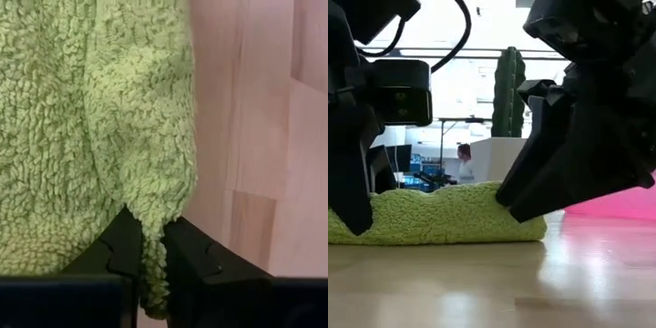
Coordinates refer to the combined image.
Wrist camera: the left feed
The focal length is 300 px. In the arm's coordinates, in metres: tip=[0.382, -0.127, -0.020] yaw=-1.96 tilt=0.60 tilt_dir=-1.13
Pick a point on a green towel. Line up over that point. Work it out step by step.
Green towel: at (151, 238)
Going straight down, the gripper lands at: (151, 217)
Gap right in the image ≈ -0.013 m
Gap up in the image ≈ -0.003 m
Image right, in the arm's axes = (cos(yaw), sin(yaw)) = (cos(-1.96), sin(-1.96)) = (-0.379, -0.925)
Image up, in the arm's axes = (-sin(yaw), cos(yaw)) = (0.925, -0.379)
Move = gap right · image right + gap up · image up = -0.013 · (-0.379, -0.925) + (-0.003) · (0.925, -0.379) = (0.002, 0.013) m
New position = tip + move = (0.382, -0.127) + (0.002, 0.013) = (0.384, -0.114) m
Length of the move = √(0.002² + 0.013²) = 0.013 m
Lined up before moving (within 0.02 m)? 0.013 < 0.02, so yes
